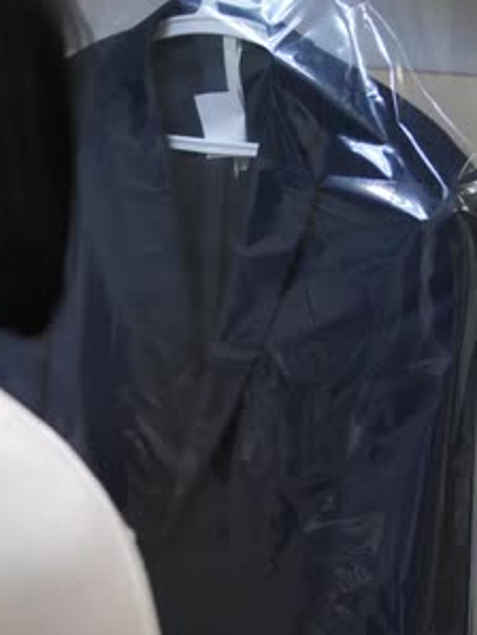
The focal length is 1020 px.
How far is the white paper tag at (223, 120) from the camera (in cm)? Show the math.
Edge pixels: (199, 117), (245, 117)
Actual size ≈ 3.8 cm
Apparent size = 245 - 199 = 46 px
Depth = focal length × actual size / apparent size = 1020 × 3.8 / 46 = 84.3 cm
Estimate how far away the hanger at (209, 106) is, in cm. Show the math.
Edge pixels: (211, 9), (211, 157)
Actual size ≈ 11.7 cm
Apparent size = 157 - 9 = 148 px
Depth = focal length × actual size / apparent size = 1020 × 11.7 / 148 = 80.6 cm
